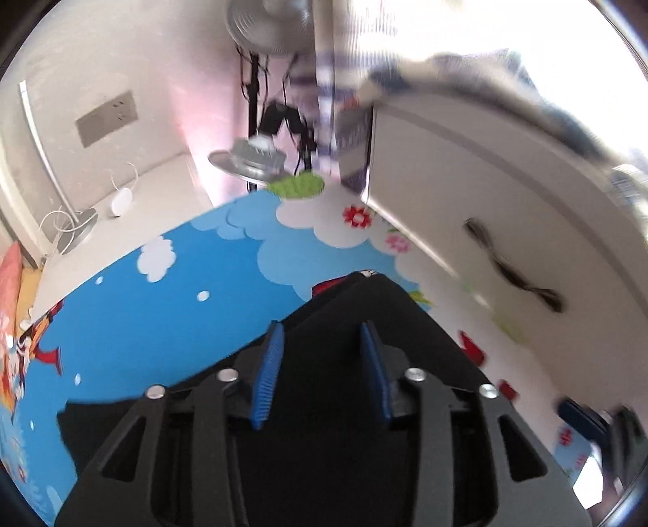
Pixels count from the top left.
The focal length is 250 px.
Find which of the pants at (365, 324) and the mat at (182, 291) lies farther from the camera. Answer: The mat.
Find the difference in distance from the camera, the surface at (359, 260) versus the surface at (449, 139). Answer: 8.0 centimetres.
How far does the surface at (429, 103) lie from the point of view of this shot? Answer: 18.1 centimetres.
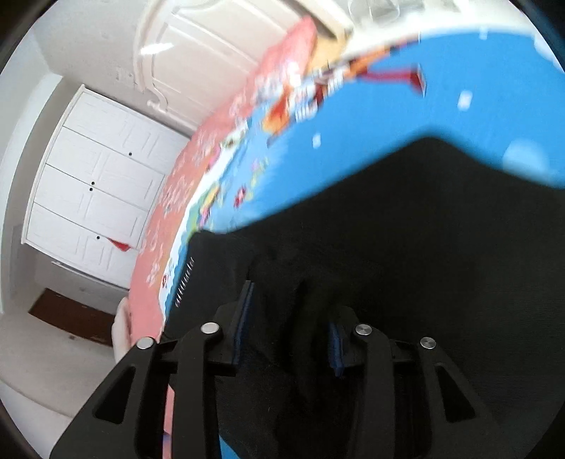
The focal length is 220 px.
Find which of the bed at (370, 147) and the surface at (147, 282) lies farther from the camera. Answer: The surface at (147, 282).
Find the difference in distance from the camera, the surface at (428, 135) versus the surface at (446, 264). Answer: 3.3 centimetres.
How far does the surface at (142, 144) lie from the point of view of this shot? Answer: 164.5 centimetres.
